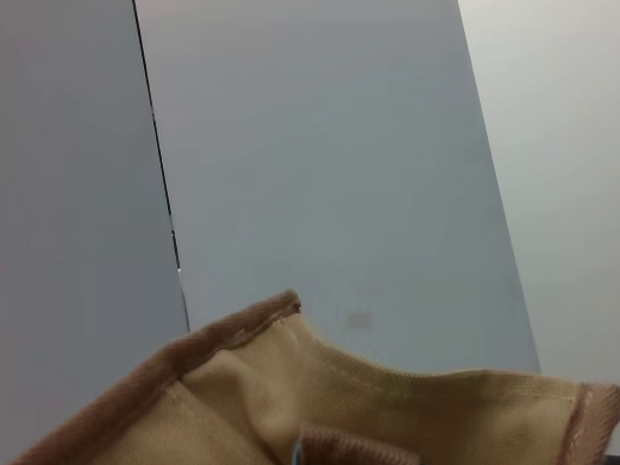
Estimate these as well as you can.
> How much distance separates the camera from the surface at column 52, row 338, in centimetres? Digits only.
62.2
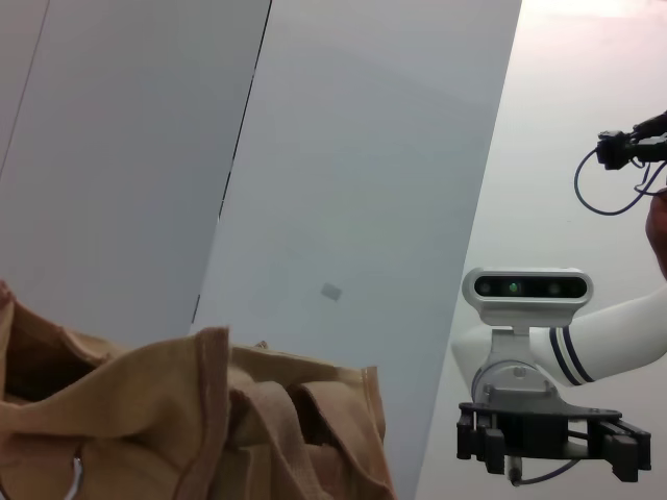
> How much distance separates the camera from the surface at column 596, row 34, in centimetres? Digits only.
108.5
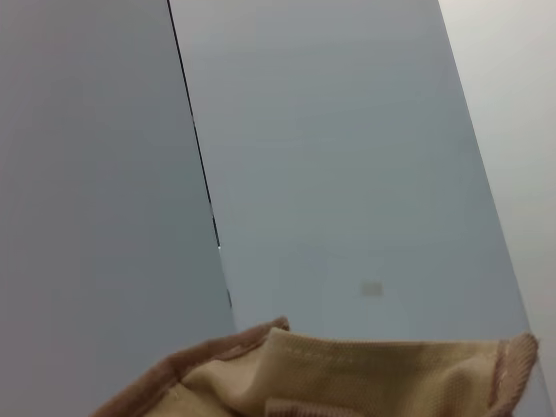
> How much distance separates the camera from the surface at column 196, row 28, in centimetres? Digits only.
83.1
